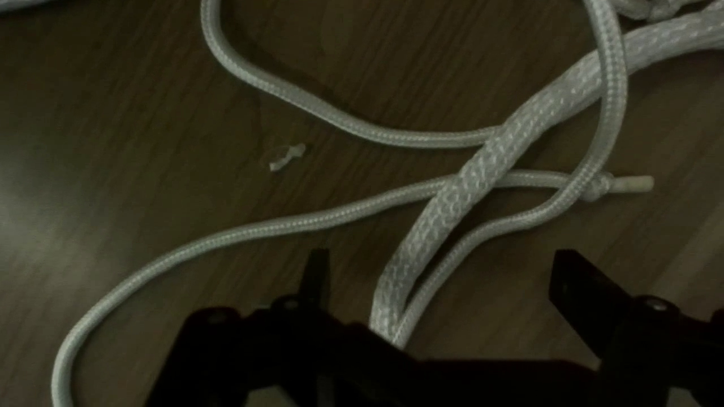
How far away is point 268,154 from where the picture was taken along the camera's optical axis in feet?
0.573

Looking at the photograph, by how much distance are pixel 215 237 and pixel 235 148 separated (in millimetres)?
38

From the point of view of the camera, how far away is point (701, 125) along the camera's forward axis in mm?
170

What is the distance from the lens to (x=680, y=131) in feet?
0.558

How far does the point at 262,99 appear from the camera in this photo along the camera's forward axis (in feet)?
0.564

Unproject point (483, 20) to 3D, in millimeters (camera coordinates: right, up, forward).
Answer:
(49, 75, 168)

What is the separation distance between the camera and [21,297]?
183 mm

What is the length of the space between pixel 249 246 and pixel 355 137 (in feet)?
0.215

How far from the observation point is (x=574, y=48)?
0.168 meters

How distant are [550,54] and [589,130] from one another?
0.114 feet

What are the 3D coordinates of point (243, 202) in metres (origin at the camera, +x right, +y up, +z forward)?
(-0.051, 0.002, 0.178)

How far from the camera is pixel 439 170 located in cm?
17.5

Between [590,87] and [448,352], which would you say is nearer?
[590,87]

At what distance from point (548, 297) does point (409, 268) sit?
0.056 meters

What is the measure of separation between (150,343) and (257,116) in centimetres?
11.4

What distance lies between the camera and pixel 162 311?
18.5 centimetres

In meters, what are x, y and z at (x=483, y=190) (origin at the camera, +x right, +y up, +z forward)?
(0.046, 0.006, 0.161)

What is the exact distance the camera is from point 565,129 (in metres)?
0.168

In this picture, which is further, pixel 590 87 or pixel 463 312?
pixel 463 312

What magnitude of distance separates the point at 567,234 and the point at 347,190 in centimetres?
9.4
